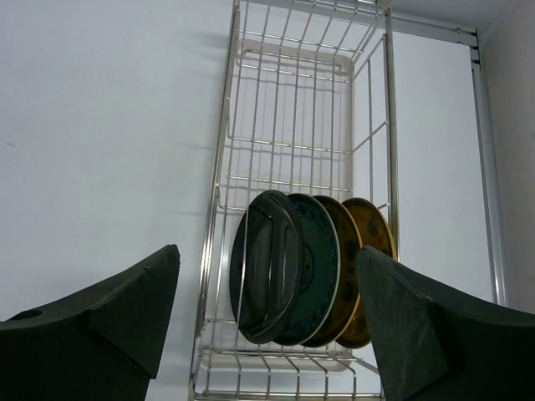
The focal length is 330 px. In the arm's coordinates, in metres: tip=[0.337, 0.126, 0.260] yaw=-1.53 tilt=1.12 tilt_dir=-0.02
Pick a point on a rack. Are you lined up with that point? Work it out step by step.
Rack: at (307, 123)
Spot straight below the gripper: (242, 276)
Gap right in the picture: about 0.091 m
Gap up in the picture: about 0.217 m
Picture right, in the arm's axes = (cos(yaw), sin(yaw)) = (cos(-1.53), sin(-1.53)) = (0.041, -0.999)
Picture up, in the arm's axes = (-sin(yaw), cos(yaw)) = (0.999, 0.041)
Move = gap right * picture right + gap up * picture up = 0.091 * (0.041, -0.999) + 0.217 * (0.999, 0.041) = (0.221, -0.082) m
Target = tip + move = (0.337, 0.126) + (0.221, -0.082) = (0.558, 0.044) m
Length of the move = sqrt(0.221^2 + (-0.082)^2) = 0.236 m
Lined up (within 0.02 m)? 0.236 >= 0.02, so no
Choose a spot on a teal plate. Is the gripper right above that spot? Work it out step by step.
Teal plate: at (320, 277)
Spot straight below the gripper: (242, 276)
Gap right in the picture: about 0.068 m
Gap up in the picture: about -0.005 m
Picture right, in the arm's axes = (cos(yaw), sin(yaw)) = (cos(-1.53), sin(-1.53)) = (0.041, -0.999)
Picture up, in the arm's axes = (-sin(yaw), cos(yaw)) = (0.999, 0.041)
Move = gap right * picture right + gap up * picture up = 0.068 * (0.041, -0.999) + (-0.005) * (0.999, 0.041) = (-0.002, -0.068) m
Target = tip + move = (0.337, 0.126) + (-0.002, -0.068) = (0.335, 0.058) m
Length of the move = sqrt((-0.002)^2 + (-0.068)^2) = 0.068 m
Lined up (within 0.02 m)? 0.068 >= 0.02, so no
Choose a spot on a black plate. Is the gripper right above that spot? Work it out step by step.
Black plate: at (273, 258)
Spot straight below the gripper: (242, 276)
Gap right in the picture: about 0.030 m
Gap up in the picture: about 0.017 m
Picture right, in the arm's axes = (cos(yaw), sin(yaw)) = (cos(-1.53), sin(-1.53)) = (0.041, -0.999)
Picture up, in the arm's axes = (-sin(yaw), cos(yaw)) = (0.999, 0.041)
Move = gap right * picture right + gap up * picture up = 0.030 * (0.041, -0.999) + 0.017 * (0.999, 0.041) = (0.018, -0.029) m
Target = tip + move = (0.337, 0.126) + (0.018, -0.029) = (0.355, 0.097) m
Length of the move = sqrt(0.018^2 + (-0.029)^2) = 0.034 m
Lined up (within 0.02 m)? 0.034 >= 0.02, so no
